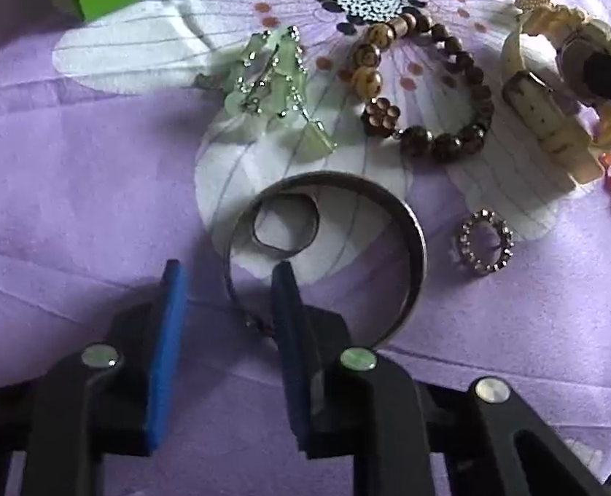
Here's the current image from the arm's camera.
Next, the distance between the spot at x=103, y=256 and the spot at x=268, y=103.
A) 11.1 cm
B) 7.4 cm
B)
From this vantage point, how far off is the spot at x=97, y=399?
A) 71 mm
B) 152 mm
A)
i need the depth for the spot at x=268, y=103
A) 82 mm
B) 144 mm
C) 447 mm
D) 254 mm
B)
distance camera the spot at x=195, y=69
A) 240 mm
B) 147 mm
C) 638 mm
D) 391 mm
B)
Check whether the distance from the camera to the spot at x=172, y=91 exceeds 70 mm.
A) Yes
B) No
A)
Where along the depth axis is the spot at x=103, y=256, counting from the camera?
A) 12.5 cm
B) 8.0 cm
A)
